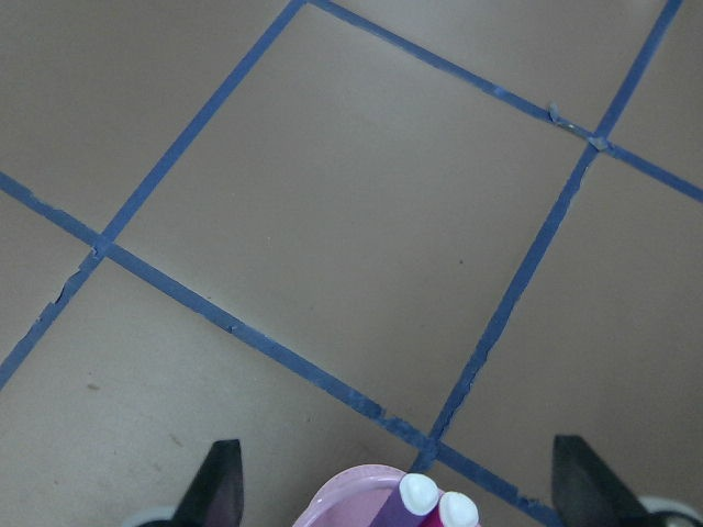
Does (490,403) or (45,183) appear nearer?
(490,403)

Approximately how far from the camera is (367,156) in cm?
35.5

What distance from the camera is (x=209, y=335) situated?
12.48 inches

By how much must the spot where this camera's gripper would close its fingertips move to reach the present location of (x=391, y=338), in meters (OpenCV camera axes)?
(0.011, -0.012, 0.158)

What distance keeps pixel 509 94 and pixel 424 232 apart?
4.95 inches

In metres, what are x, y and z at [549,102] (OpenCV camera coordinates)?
(0.142, -0.118, 0.369)

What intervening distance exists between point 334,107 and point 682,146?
24.9 centimetres

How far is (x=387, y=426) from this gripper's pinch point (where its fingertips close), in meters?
0.148

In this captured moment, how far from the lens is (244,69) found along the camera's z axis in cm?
37.3

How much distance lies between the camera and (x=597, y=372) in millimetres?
314

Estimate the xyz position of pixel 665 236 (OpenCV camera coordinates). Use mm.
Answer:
(208, -19, 341)

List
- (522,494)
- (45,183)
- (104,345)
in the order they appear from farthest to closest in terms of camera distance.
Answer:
(45,183)
(104,345)
(522,494)

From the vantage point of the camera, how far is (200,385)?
0.308 meters

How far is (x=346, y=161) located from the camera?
353 mm

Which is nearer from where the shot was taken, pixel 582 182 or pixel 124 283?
pixel 124 283

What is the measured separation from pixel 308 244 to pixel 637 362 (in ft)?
0.723

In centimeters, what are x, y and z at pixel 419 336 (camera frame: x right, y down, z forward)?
(4.0, 4.4, 31.9)

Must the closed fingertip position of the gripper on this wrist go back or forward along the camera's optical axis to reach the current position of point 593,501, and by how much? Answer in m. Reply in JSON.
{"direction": "back", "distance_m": 0.040}

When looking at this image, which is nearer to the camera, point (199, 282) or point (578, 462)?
point (578, 462)

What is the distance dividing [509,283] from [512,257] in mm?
18

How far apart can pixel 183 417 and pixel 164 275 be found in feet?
0.297

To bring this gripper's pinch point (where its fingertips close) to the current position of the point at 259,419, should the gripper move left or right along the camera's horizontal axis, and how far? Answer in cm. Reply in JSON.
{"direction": "left", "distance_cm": 6.9}

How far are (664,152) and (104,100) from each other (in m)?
0.399

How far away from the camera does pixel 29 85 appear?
0.367 metres

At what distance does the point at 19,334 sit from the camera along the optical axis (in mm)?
315

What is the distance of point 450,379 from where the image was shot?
12.27 inches

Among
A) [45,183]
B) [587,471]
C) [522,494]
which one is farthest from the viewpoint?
[45,183]
